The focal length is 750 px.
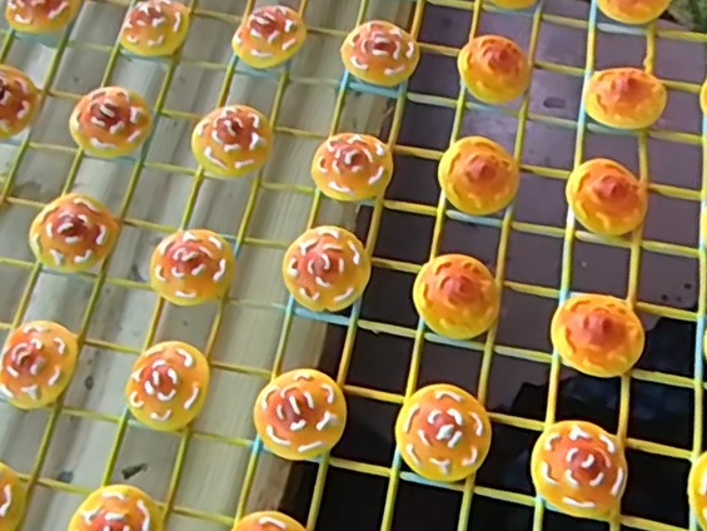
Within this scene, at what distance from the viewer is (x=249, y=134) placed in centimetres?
19.0

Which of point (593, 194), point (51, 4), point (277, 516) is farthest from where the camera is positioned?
point (51, 4)

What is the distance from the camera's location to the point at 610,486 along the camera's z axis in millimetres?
156

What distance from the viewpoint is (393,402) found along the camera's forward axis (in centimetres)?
17.2

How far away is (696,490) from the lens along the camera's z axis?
153mm

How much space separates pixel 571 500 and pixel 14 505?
4.69 inches

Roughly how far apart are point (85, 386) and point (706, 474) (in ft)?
0.503

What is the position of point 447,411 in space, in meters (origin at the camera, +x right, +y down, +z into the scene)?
(0.020, 0.032, 0.162)

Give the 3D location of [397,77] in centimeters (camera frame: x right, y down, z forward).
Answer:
(1.2, -5.0, 19.6)

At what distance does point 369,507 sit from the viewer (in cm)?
16.4

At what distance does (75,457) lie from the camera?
19.6cm

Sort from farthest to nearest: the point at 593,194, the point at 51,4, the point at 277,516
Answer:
the point at 51,4
the point at 593,194
the point at 277,516

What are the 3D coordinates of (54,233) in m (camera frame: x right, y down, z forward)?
(-0.072, -0.008, 0.180)

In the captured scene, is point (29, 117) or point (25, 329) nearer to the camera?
point (25, 329)

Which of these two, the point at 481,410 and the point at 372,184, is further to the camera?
the point at 372,184

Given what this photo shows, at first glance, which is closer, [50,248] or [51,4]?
[50,248]

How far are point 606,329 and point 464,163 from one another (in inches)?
2.05

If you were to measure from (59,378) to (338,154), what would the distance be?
8.4 centimetres

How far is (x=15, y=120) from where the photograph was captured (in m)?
0.197

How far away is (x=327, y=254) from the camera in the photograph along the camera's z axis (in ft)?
0.574

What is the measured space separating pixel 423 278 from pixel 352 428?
0.126 ft

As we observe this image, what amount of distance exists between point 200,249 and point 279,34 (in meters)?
0.064

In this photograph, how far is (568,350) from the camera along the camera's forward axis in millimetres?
168
